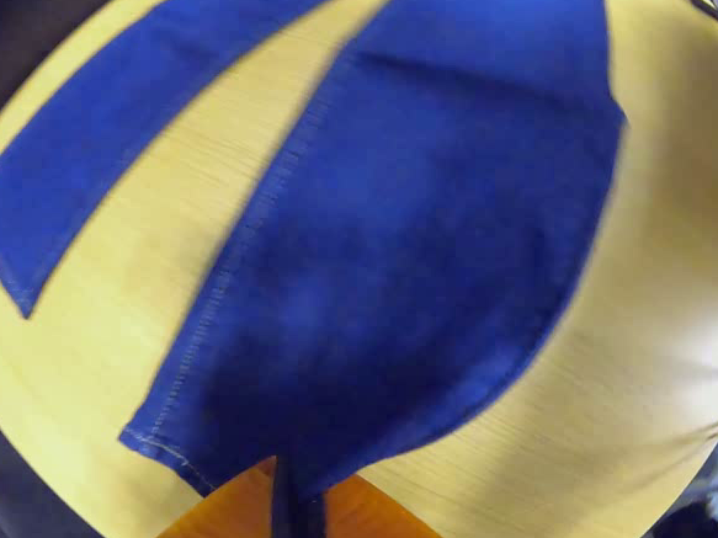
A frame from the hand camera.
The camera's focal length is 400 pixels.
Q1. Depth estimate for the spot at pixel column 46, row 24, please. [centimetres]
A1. ~20.8 cm

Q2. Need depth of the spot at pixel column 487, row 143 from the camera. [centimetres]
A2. ~16.8 cm

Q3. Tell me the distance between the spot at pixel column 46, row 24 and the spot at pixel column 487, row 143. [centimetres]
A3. ~39.6 cm

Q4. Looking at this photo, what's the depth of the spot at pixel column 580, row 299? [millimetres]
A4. ~152 mm

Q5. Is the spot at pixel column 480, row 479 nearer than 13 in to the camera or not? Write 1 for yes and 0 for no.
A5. 1

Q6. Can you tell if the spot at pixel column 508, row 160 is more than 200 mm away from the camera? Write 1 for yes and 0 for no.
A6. 0

